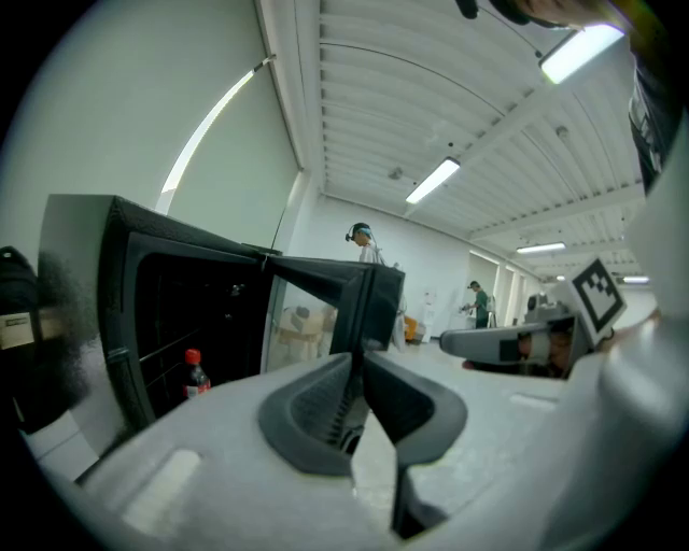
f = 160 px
Which is more close to camera, the point at (296, 221) or the point at (498, 304)? Answer in a sentence.
That would be the point at (296, 221).
camera to the point at (362, 156) distance pls
Answer in a sentence.
Its depth is about 6.9 ft.
How far away from the viewer does the point at (280, 202) sit? Tell me briefly.
6.4 ft or so.
